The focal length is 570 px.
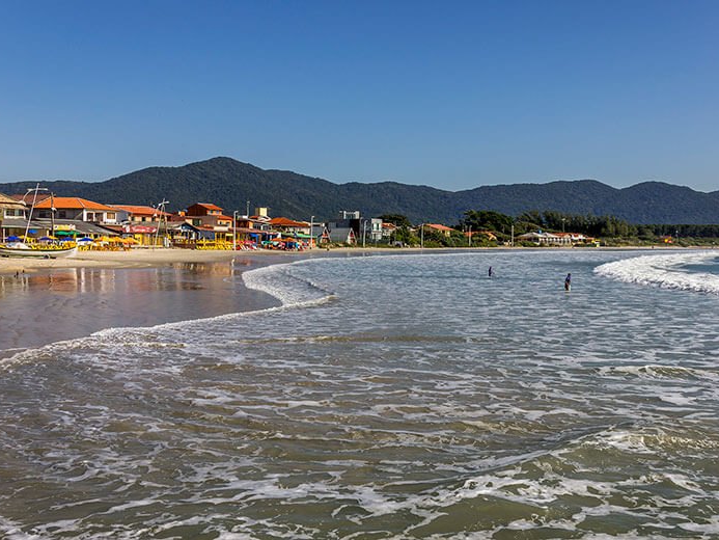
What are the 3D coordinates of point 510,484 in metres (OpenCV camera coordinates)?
(1.38, 1.95, 5.21)

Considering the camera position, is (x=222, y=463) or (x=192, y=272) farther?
(x=192, y=272)

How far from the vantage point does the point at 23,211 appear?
76020mm

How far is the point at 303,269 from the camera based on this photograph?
46.4 meters

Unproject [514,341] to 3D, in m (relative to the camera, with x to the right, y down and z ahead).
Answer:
(3.62, 1.67, 13.40)

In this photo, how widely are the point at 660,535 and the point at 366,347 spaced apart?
8351 millimetres

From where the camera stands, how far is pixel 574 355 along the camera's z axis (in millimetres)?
11683

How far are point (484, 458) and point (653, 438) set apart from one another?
2.08 meters

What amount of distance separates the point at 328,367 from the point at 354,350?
1666 millimetres

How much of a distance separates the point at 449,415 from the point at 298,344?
5888mm

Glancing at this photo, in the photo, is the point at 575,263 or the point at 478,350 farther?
the point at 575,263

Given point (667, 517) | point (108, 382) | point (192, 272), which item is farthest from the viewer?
point (192, 272)

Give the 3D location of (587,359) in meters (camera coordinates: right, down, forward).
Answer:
(4.49, 1.77, 11.26)

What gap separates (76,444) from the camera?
6.28 m

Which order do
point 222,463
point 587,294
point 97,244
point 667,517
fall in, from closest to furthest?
point 667,517 → point 222,463 → point 587,294 → point 97,244

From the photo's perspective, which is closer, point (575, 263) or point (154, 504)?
point (154, 504)

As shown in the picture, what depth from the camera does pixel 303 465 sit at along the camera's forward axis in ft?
18.8

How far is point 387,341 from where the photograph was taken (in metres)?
13.3

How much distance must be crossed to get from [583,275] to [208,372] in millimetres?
40327

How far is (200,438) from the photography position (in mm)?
6539

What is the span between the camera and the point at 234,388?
8.82 m

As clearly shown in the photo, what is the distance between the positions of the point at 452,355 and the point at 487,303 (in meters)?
10.8

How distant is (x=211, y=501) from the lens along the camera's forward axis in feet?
16.3
